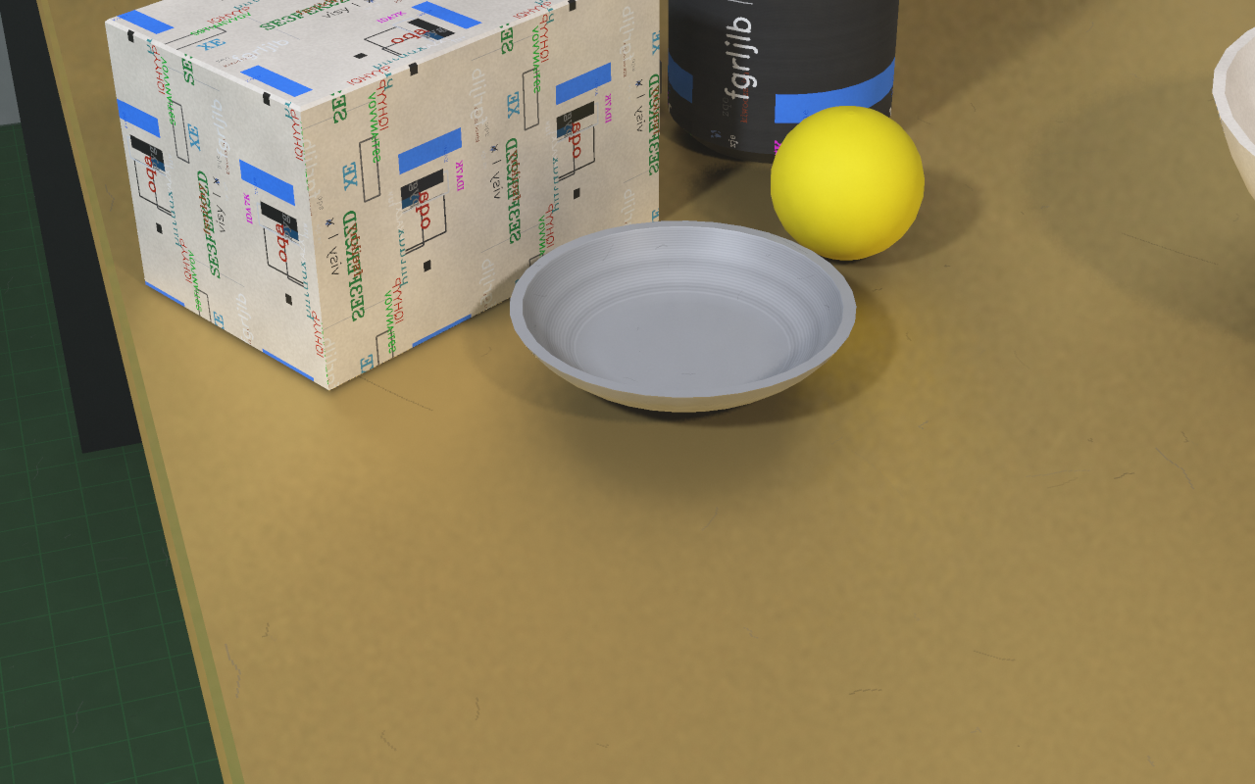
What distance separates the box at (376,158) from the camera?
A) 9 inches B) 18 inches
B
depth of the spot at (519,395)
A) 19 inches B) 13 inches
A
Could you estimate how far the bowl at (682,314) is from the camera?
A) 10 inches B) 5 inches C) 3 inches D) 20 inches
D
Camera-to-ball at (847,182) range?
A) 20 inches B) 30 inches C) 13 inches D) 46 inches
A
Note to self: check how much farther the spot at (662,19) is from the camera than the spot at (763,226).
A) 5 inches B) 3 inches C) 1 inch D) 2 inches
A
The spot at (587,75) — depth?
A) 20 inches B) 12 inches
A
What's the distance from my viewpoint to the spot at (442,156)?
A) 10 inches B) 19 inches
B
